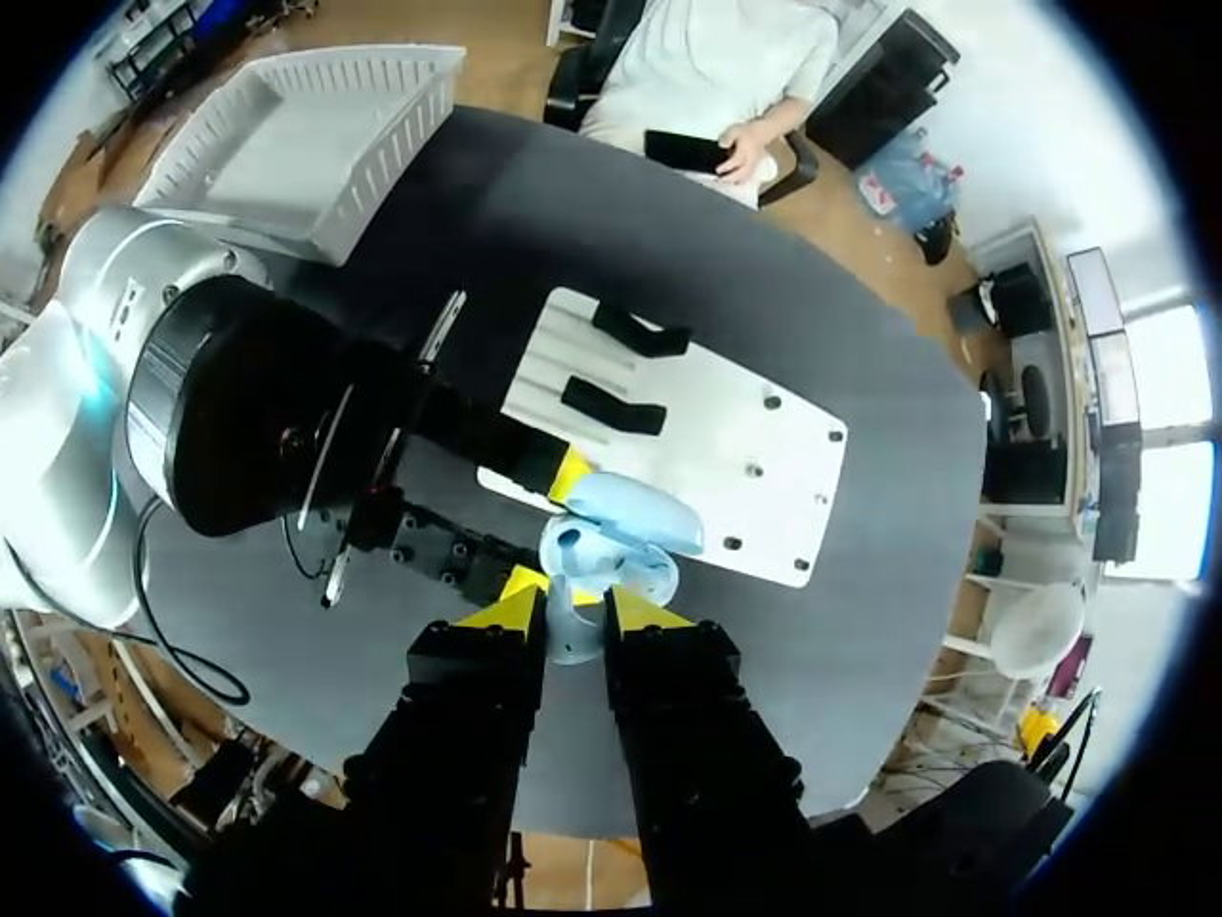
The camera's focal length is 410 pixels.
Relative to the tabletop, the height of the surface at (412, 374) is 6.3 in.
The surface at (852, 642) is 0.0 in above the tabletop.
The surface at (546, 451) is 6.1 in above the tabletop.
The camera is 11.4 in above the tabletop.
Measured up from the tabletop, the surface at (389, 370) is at 6.3 in.
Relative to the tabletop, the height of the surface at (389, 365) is 6.3 in.
